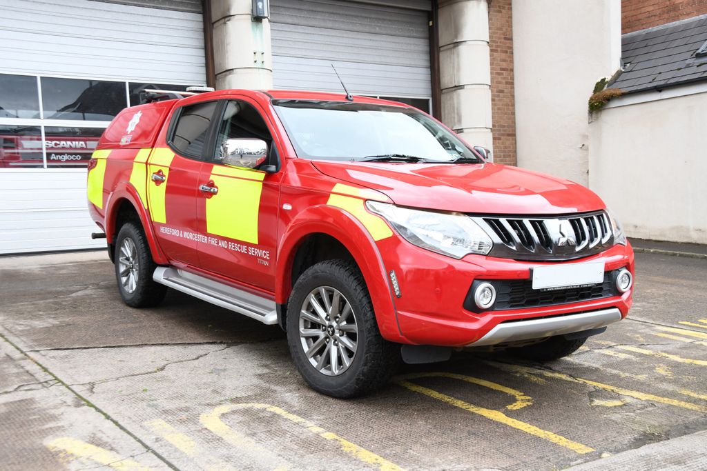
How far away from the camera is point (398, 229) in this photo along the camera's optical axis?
3.76 meters

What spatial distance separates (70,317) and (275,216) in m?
2.67

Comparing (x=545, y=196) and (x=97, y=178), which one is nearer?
(x=545, y=196)

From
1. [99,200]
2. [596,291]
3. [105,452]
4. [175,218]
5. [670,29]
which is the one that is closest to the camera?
[105,452]

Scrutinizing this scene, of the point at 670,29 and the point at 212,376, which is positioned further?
the point at 670,29

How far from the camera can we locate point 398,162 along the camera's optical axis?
4730mm

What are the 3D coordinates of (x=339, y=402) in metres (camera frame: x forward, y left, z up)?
(4.13, 0.08, -0.94)

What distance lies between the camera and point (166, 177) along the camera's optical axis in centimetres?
586

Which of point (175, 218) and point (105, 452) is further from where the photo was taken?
point (175, 218)

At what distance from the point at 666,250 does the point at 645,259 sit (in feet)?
2.26

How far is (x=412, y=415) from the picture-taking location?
3.96m

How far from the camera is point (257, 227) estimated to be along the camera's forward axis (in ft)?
15.7

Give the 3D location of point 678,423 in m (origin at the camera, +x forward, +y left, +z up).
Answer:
(3.84, -1.70, -0.99)

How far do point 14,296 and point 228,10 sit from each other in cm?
601

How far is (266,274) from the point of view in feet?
15.5

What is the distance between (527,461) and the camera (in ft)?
10.9

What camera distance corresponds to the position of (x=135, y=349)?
206 inches

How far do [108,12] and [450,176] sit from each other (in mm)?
8833

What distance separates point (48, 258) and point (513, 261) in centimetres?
854

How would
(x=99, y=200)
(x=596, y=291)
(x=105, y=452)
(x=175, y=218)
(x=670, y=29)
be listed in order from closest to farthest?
(x=105, y=452) < (x=596, y=291) < (x=175, y=218) < (x=99, y=200) < (x=670, y=29)

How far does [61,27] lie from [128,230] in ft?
19.4

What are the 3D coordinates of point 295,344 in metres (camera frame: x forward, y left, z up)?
(4.36, 0.34, -0.65)

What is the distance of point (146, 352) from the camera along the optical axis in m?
5.18
